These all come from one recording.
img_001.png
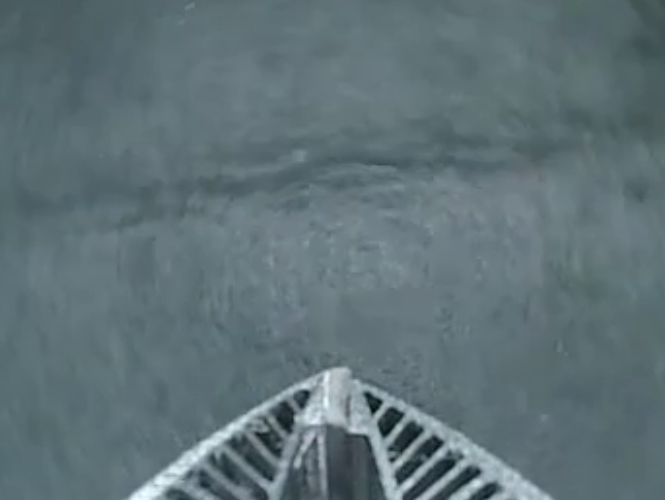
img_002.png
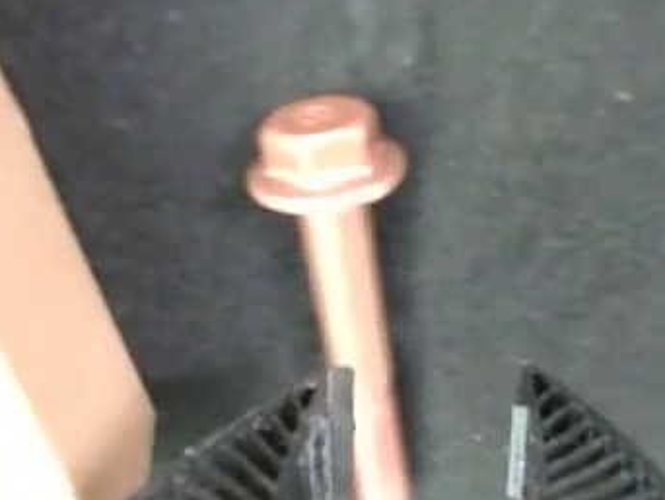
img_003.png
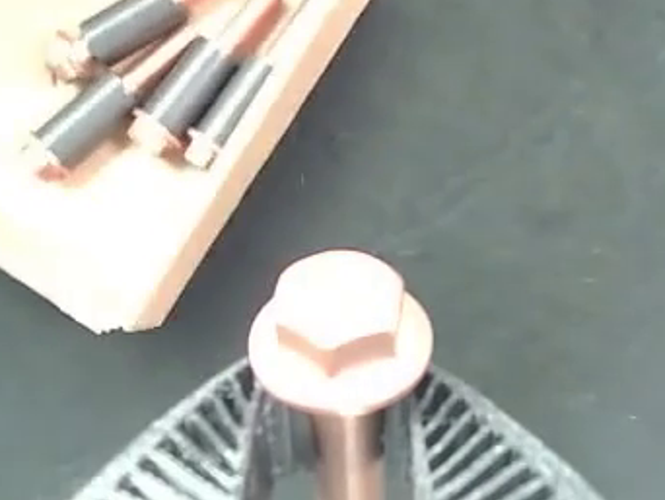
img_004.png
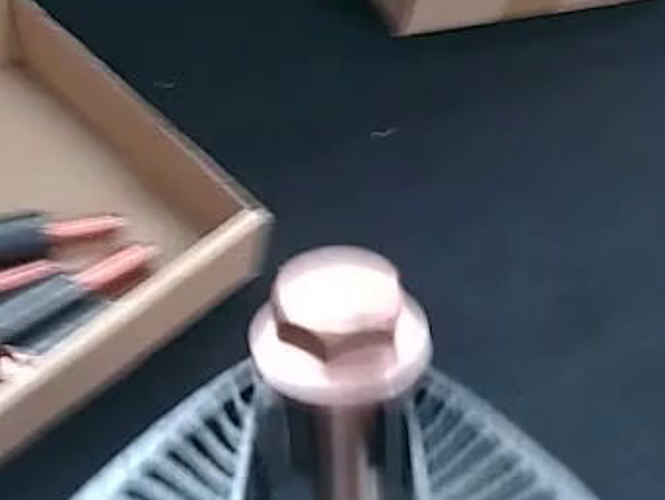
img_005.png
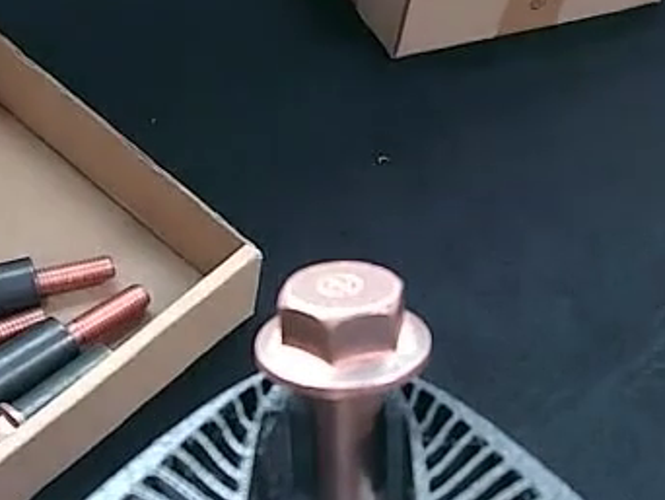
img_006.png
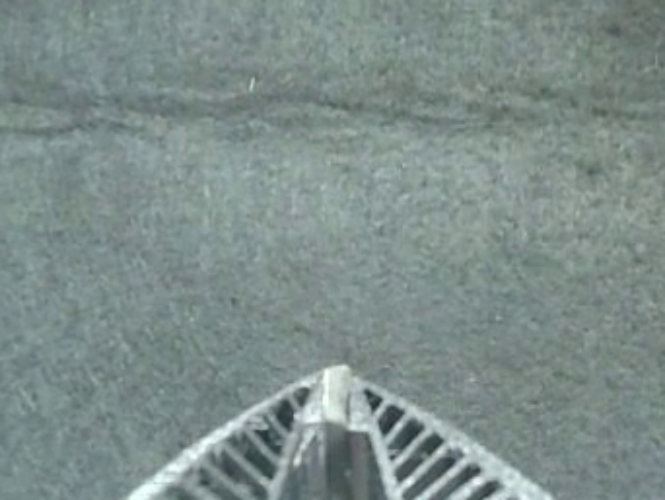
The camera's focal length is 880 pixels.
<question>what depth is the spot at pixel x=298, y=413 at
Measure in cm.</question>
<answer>12 cm.</answer>
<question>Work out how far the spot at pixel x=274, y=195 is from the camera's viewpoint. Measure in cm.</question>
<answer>21 cm.</answer>
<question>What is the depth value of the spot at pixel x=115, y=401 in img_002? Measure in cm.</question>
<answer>14 cm.</answer>
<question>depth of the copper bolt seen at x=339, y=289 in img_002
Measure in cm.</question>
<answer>14 cm.</answer>
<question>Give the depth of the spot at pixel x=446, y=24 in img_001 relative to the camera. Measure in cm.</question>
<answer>22 cm.</answer>
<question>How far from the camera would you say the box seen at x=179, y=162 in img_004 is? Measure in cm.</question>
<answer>39 cm.</answer>
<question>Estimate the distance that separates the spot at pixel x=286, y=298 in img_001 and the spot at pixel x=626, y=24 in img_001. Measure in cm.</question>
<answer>10 cm.</answer>
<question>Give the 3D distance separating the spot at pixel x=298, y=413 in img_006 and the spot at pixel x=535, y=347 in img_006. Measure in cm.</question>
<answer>8 cm.</answer>
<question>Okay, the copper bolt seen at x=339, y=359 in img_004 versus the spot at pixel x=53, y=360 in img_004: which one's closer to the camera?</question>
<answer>The copper bolt seen at x=339, y=359 in img_004.</answer>
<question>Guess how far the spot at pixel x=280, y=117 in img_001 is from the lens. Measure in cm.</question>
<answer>23 cm.</answer>
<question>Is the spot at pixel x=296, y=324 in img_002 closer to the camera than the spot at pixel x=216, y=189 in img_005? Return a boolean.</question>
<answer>True</answer>
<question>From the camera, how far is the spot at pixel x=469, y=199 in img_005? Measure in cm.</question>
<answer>49 cm.</answer>
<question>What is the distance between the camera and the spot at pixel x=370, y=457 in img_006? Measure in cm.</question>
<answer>11 cm.</answer>
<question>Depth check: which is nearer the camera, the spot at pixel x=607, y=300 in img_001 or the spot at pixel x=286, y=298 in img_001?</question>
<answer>The spot at pixel x=607, y=300 in img_001.</answer>
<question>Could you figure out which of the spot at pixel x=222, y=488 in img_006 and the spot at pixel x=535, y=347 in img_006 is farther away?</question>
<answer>The spot at pixel x=535, y=347 in img_006.</answer>
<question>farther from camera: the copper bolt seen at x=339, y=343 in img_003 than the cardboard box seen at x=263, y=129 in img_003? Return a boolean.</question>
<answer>False</answer>
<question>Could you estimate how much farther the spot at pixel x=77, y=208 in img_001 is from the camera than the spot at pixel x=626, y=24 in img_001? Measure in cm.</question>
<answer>4 cm.</answer>
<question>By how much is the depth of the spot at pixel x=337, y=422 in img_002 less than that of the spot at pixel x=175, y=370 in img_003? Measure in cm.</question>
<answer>21 cm.</answer>
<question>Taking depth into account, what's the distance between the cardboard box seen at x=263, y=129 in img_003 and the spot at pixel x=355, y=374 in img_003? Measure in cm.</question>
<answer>23 cm.</answer>
